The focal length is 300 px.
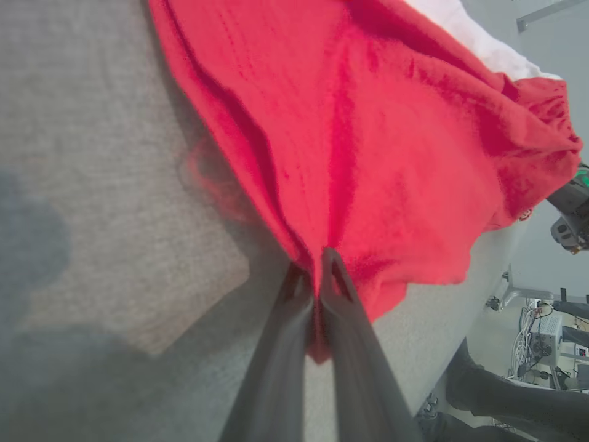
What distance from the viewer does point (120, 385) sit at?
0.281 feet

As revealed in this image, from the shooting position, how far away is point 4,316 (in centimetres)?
7.0

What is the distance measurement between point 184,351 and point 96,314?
29 millimetres

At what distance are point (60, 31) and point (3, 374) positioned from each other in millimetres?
84

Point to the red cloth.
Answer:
(373, 153)

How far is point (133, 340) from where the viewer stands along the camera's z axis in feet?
0.290

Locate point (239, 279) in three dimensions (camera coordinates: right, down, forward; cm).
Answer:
(-2.0, 2.2, 11.4)

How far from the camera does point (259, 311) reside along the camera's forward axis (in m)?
0.120

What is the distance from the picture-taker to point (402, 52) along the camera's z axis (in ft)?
0.519

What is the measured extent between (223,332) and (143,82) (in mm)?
84

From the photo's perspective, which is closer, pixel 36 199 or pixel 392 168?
pixel 36 199

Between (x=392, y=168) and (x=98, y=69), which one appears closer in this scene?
(x=98, y=69)

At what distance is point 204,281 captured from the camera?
0.341ft

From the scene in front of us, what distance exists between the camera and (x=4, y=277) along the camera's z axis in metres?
0.071

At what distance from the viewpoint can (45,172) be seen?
0.253ft

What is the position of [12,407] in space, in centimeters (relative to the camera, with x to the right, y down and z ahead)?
(-6.5, 4.3, 7.0)

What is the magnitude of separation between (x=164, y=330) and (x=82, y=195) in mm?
44

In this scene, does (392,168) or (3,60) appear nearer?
(3,60)
